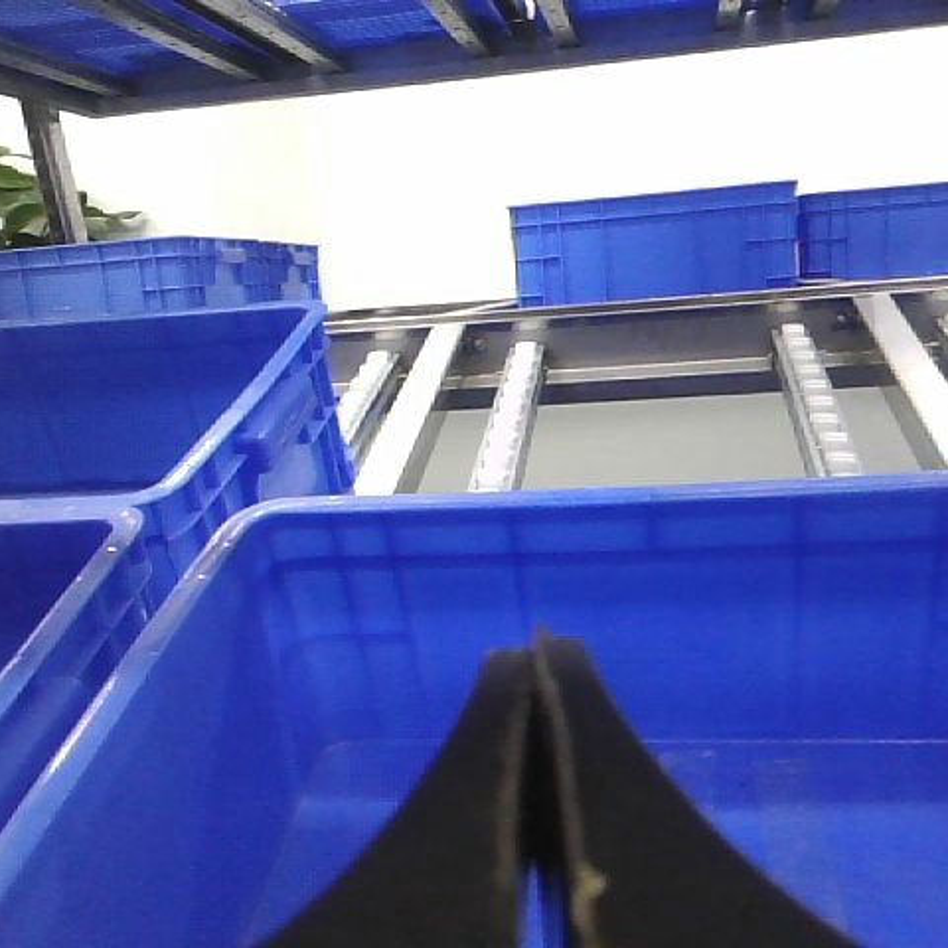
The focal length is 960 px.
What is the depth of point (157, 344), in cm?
78.6
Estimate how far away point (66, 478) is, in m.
0.861
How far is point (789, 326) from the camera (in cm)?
101.4
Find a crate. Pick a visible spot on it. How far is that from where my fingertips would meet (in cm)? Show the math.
Where the fingertips would meet: at (534, 716), depth: about 11.7 cm
Crate: at (721, 237), depth: about 131.4 cm
Ahead = object depth - fingertip depth = 131.4 - 11.7 = 119.7 cm
Right of the fingertips: about 26.1 cm
Down from the fingertips: about -32.4 cm
Distance = sqrt(ahead^2 + right^2 + down^2) = sqrt(119.7^2 + 26.1^2 + (-32.4)^2) = 126.7 cm
